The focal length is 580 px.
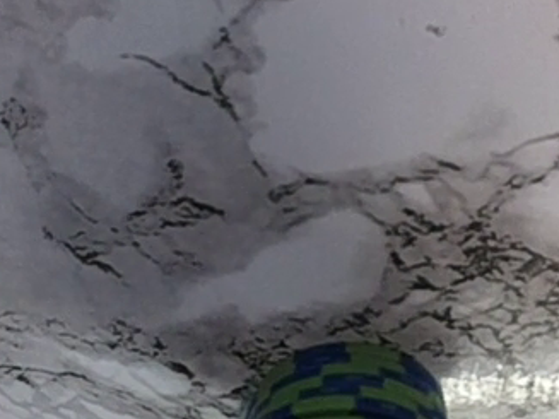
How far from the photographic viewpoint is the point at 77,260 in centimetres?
10.7

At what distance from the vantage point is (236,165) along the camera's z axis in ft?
0.314

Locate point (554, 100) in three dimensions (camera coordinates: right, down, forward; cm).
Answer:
(4.4, -1.7, 8.5)

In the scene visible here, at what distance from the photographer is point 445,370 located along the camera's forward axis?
0.106m

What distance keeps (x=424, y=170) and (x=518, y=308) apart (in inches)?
1.30

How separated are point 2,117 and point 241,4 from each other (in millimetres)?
50

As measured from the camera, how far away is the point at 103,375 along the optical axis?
11.7cm

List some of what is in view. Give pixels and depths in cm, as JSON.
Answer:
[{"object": "bare marble table", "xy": [382, 55], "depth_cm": 8.6}]

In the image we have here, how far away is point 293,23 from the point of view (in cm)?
8.6

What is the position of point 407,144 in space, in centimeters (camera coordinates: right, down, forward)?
(2.1, -1.0, 9.1)

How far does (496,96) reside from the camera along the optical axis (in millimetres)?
86

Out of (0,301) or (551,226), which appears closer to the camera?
(551,226)

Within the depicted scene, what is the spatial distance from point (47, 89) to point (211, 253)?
1.62 inches

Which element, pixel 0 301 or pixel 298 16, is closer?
pixel 298 16

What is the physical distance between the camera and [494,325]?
0.101m

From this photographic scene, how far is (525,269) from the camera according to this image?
9.6 centimetres

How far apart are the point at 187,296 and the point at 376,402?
4.0 centimetres

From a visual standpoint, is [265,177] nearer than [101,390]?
Yes
